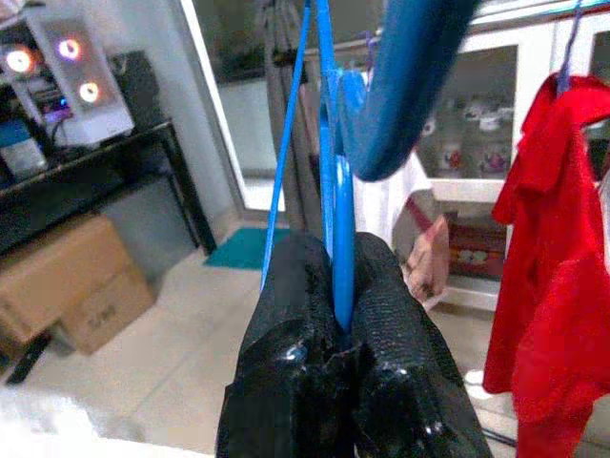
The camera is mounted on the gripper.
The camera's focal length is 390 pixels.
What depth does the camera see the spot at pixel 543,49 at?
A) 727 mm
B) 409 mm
A

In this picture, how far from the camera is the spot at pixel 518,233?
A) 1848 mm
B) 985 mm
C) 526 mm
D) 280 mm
C

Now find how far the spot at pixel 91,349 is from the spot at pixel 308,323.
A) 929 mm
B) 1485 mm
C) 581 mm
B

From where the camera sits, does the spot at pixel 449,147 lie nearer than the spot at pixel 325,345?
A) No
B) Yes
A

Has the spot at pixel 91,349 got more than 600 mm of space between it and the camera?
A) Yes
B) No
A

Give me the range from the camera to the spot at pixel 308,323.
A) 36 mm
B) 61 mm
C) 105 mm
B

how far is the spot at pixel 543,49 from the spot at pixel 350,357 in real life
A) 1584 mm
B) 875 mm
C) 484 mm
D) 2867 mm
B

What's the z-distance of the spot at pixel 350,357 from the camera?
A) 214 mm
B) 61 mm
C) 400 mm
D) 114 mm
B

